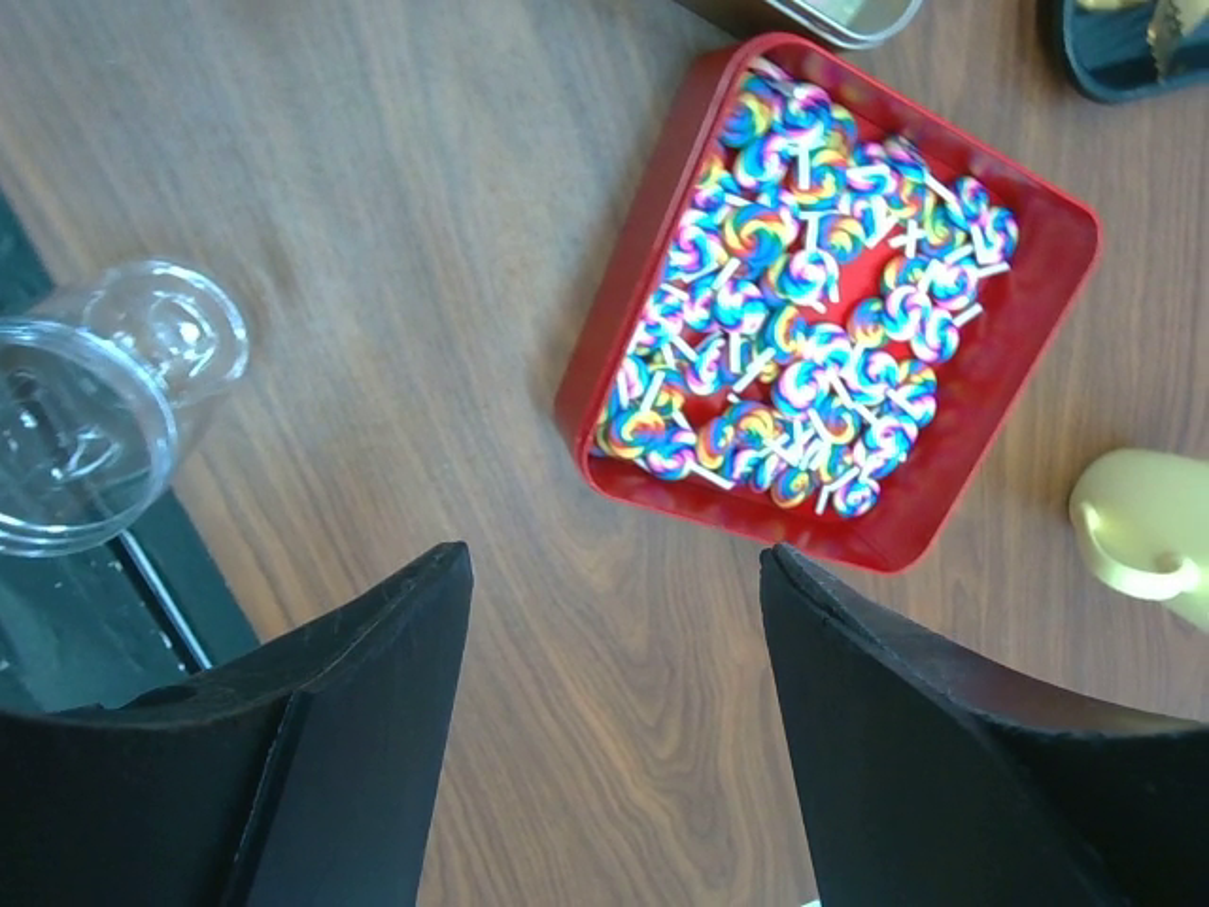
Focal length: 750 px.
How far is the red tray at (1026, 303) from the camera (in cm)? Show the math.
Actual size ≈ 19.7 cm
Edges: (626, 221), (995, 436)
Size in the image = √((995 - 626)² + (436 - 221)²) = 427 px
Distance from the camera = focal length · actual size / size in the image = 750 · 19.7 / 427 = 34.6 cm
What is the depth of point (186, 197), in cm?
27.7
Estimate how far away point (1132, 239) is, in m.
0.383
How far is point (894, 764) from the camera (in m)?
0.076
